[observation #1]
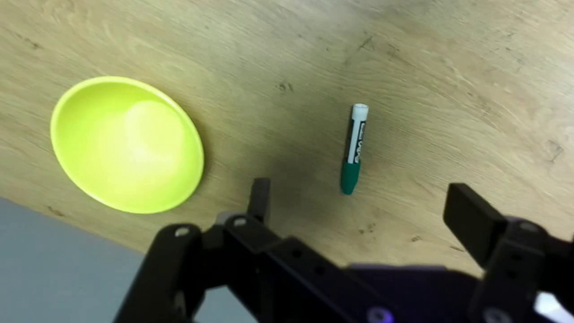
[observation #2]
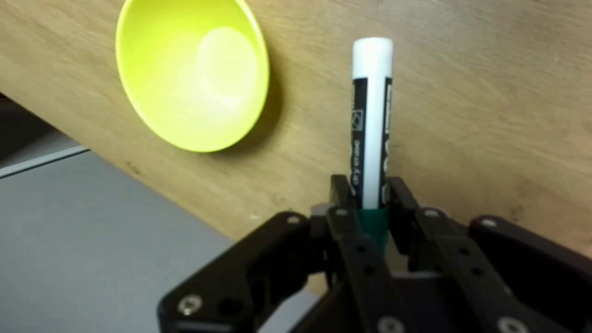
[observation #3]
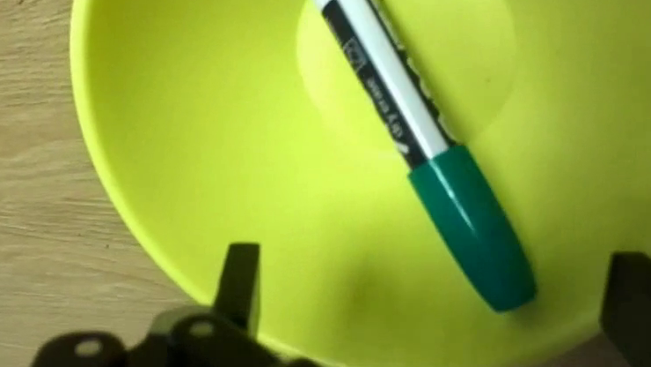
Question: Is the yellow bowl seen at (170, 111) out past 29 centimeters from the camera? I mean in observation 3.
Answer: no

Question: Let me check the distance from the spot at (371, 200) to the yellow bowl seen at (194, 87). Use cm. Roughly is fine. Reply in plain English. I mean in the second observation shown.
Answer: The distance separating the spot at (371, 200) and the yellow bowl seen at (194, 87) is roughly 31 centimeters.

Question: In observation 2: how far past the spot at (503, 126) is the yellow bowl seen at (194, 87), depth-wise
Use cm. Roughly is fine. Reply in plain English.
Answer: The range offset of the yellow bowl seen at (194, 87) beyond the spot at (503, 126) is 9 centimeters.

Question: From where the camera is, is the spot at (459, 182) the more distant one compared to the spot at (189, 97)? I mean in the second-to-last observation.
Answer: no

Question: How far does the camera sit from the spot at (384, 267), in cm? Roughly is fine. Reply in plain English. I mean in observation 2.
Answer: Relative to the camera, the spot at (384, 267) sits at a depth of 9 centimeters.

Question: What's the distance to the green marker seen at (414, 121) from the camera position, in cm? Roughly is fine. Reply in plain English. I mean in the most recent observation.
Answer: From where the picture was taken, the green marker seen at (414, 121) is about 22 centimeters away.

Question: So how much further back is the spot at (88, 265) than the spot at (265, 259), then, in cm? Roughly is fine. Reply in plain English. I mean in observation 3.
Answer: Seen from the camera, the spot at (88, 265) lies further off than the spot at (265, 259) by about 12 centimeters.

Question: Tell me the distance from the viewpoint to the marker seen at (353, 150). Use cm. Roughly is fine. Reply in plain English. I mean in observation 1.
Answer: Relative to the camera, the marker seen at (353, 150) sits at a depth of 42 centimeters.

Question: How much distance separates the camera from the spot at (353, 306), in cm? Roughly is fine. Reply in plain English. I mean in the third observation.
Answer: Along the camera's viewing axis, the spot at (353, 306) is 21 centimeters out.

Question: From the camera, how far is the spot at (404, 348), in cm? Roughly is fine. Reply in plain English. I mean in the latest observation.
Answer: The range from the camera to the spot at (404, 348) is 20 centimeters.

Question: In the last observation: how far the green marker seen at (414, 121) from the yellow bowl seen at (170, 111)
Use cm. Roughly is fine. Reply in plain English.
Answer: Taking depth into account, the green marker seen at (414, 121) and the yellow bowl seen at (170, 111) are 8 centimeters apart.

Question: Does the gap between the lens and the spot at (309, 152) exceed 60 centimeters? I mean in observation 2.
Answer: no

